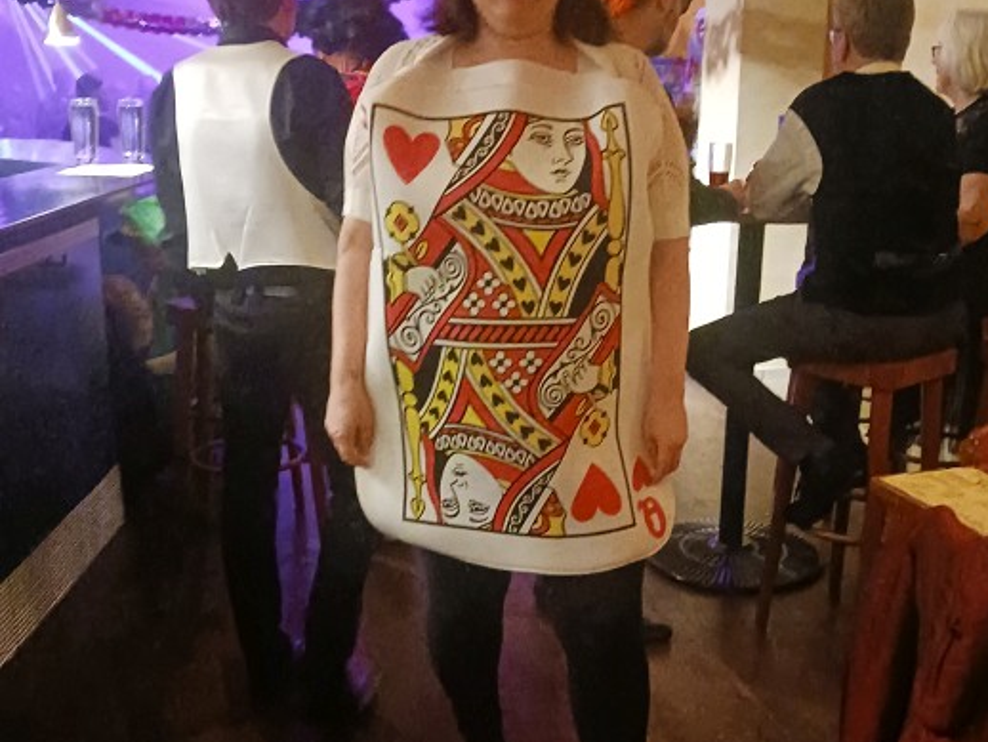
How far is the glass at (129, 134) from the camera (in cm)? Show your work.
Opposite edges: (130, 98), (132, 162)
Physical span ≈ 21.0 cm
Apparent span = √((132 - 130)² + (162 - 98)²) = 64 px
Focal length ≈ 1190 px
Depth = focal length · physical span / apparent span = 1190 · 21.0 / 64 = 390.5 cm
